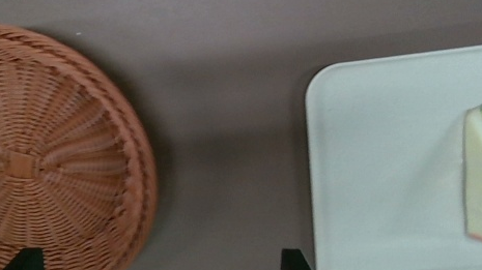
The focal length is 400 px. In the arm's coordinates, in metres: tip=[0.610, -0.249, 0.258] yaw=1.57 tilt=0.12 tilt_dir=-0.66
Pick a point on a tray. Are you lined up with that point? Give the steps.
Tray: pixel (385, 115)
Going straight down, the gripper lands at: (200, 112)
Offset right in the picture ~ 0.184 m
Offset up in the picture ~ -0.003 m
Picture right, in the arm's axes = (cos(yaw), sin(yaw)) = (cos(1.57), sin(1.57)) = (0.001, 1.000)
Picture up, in the arm's axes = (-sin(yaw), cos(yaw)) = (-1.000, 0.001)
Move = offset right * picture right + offset up * picture up = 0.184 * (0.001, 1.000) + (-0.003) * (-1.000, 0.001) = (0.003, 0.184) m
Goal = tip + move = (0.610, -0.249) + (0.003, 0.184) = (0.613, -0.065) m
Distance to move = sqrt(0.003**2 + 0.184**2) = 0.184 m
Lined up (within 0.02 m)? 0.184 >= 0.02, so no
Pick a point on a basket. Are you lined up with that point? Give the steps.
Basket: pixel (4, 148)
Going straight down, the gripper lands at: (200, 112)
Offset right in the picture ~ -0.205 m
Offset up in the picture ~ -0.036 m
Picture right, in the arm's axes = (cos(yaw), sin(yaw)) = (cos(1.57), sin(1.57)) = (0.001, 1.000)
Picture up, in the arm's axes = (-sin(yaw), cos(yaw)) = (-1.000, 0.001)
Move = offset right * picture right + offset up * picture up = -0.205 * (0.001, 1.000) + (-0.036) * (-1.000, 0.001) = (0.036, -0.205) m
Goal = tip + move = (0.610, -0.249) + (0.036, -0.205) = (0.646, -0.454) m
Distance to move = sqrt(0.036**2 + (-0.205)**2) = 0.208 m
Lined up (within 0.02 m)? 0.208 >= 0.02, so no
